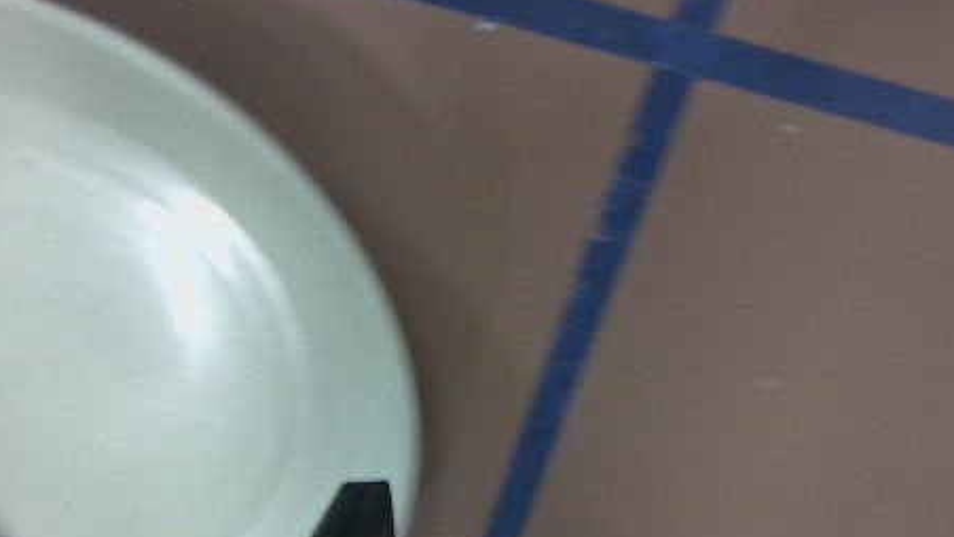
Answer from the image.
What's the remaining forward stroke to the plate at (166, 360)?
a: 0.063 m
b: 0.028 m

a

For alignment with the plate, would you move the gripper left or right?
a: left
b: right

a

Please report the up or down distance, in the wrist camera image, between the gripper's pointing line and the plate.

0.003 m up.

